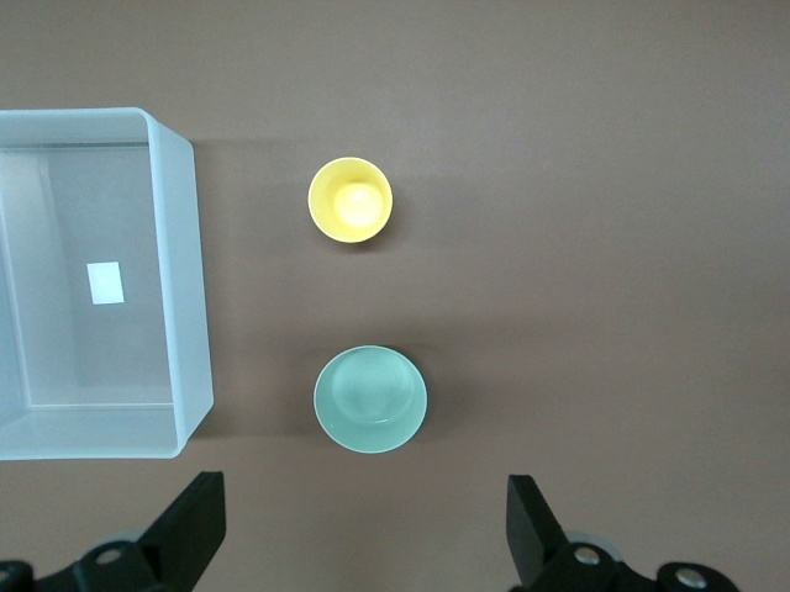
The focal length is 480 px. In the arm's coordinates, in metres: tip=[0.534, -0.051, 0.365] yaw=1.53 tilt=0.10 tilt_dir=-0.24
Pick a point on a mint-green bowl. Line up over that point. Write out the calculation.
Mint-green bowl: pixel (372, 394)
Going straight down, the gripper lands at: (396, 294)
Error right in the picture ≈ -0.030 m
Error up in the picture ≈ -0.115 m
Picture right, in the arm's axes = (cos(yaw), sin(yaw)) = (cos(1.53), sin(1.53)) = (0.041, 0.999)
Picture up, in the arm's axes = (-sin(yaw), cos(yaw)) = (-0.999, 0.041)
Move = error right · picture right + error up · picture up = -0.030 · (0.041, 0.999) + (-0.115) · (-0.999, 0.041) = (0.114, -0.035) m
Target = tip + move = (0.534, -0.051) + (0.114, -0.035) = (0.648, -0.086) m
Distance to move = √(0.114² + (-0.035)²) = 0.119 m
Lined up to begin with (within 0.02 m)? 0.119 ≥ 0.02, so no
